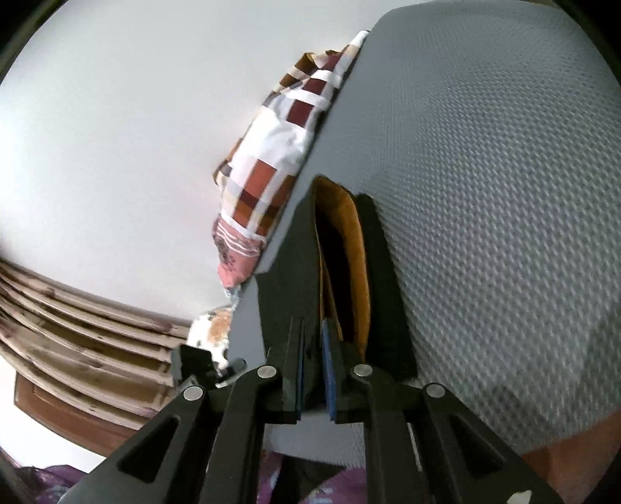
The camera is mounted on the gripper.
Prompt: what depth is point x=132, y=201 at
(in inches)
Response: ~24.9in

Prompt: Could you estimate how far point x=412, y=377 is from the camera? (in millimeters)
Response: ~131mm

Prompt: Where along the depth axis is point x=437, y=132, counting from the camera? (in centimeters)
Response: ~14.8cm

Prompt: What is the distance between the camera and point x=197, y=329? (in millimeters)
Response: ~1104mm

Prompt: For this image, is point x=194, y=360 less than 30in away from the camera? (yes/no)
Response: yes

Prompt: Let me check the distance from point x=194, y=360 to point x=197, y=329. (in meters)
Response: ~0.876m

